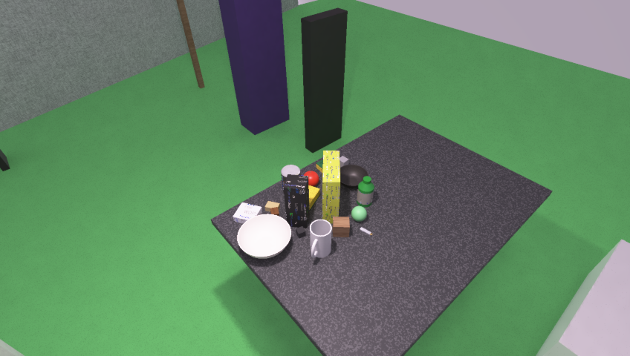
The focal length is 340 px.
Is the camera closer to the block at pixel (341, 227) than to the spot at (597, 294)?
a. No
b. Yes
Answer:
b
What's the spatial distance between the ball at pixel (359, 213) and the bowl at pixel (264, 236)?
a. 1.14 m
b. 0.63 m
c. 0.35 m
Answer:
c
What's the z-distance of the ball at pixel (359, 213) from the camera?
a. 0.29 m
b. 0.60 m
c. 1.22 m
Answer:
c
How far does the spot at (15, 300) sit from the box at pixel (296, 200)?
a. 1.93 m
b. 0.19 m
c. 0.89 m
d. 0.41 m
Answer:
a
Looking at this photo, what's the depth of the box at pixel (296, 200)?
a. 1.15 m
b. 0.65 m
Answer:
a
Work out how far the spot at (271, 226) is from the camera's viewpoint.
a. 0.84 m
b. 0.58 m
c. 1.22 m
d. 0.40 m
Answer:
c
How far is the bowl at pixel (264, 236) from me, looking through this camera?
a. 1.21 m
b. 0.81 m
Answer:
a
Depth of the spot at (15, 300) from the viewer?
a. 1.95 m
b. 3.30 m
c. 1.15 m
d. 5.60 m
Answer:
a
